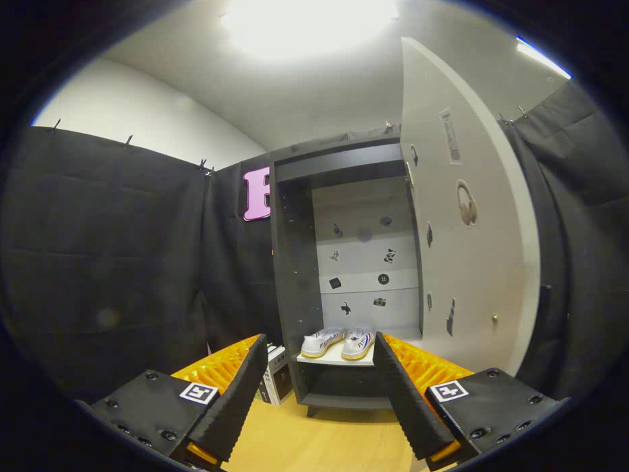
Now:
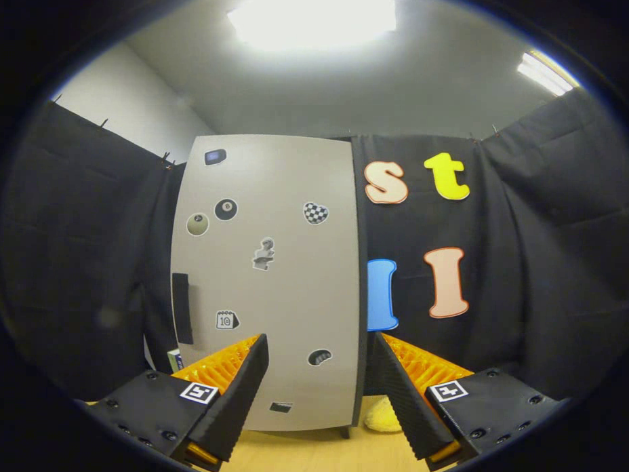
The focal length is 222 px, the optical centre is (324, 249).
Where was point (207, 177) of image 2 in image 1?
moved
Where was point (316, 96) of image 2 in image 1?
[339, 88]
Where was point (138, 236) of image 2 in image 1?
[190, 247]
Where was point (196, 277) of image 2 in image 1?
moved
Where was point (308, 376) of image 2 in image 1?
hidden
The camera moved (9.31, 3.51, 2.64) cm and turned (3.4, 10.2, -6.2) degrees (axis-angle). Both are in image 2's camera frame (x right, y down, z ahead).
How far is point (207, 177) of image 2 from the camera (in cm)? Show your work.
In image 1: it moved, so can't triangulate
Depth ≈ 30.9 cm
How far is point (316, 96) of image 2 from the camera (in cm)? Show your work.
In image 1: (339, 88)
Lens distortion: too large to triangulate
Depth ≈ 146.3 cm
